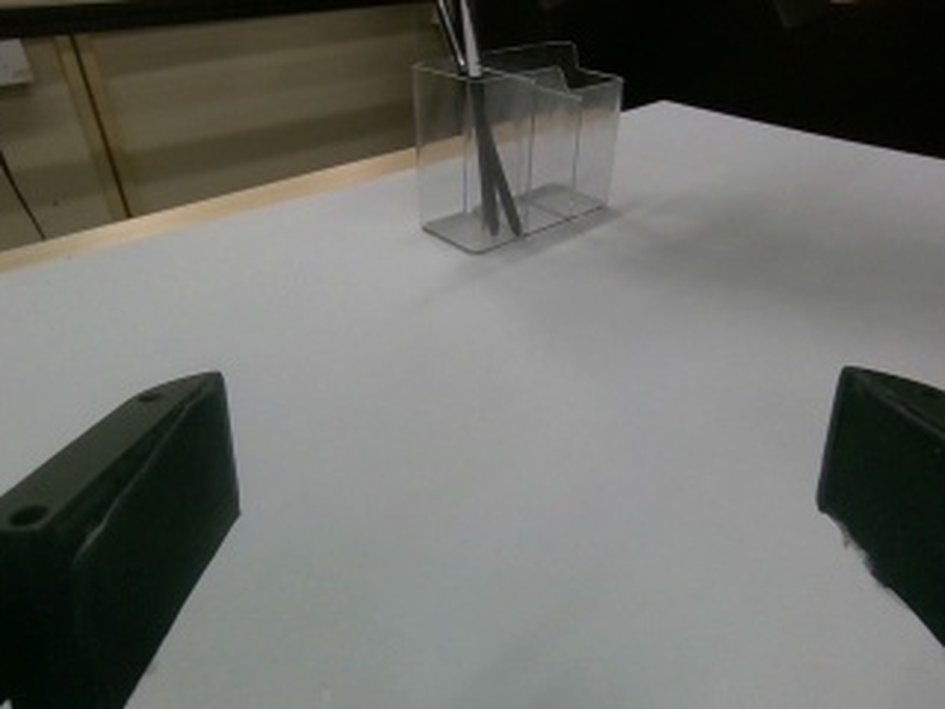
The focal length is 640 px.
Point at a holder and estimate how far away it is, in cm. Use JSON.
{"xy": [518, 125], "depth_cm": 36.0}
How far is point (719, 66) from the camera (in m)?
1.147
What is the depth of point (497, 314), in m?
0.332
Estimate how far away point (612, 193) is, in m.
0.474
